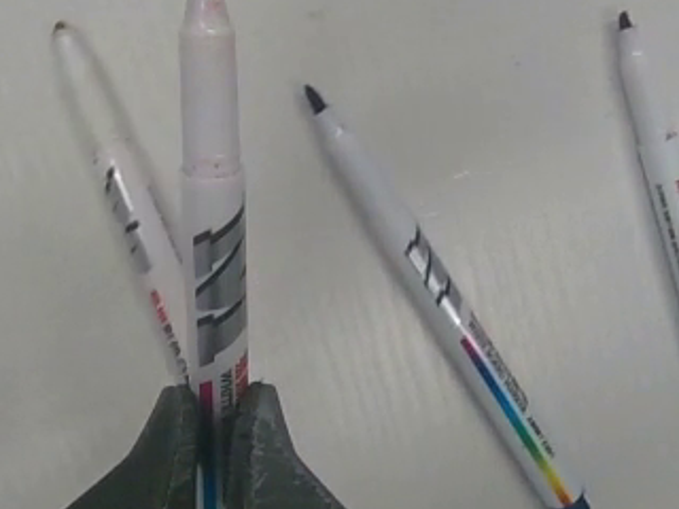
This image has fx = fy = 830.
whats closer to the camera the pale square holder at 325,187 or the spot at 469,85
Not in this picture.
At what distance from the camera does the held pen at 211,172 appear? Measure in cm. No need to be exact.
Approximately 12 centimeters.
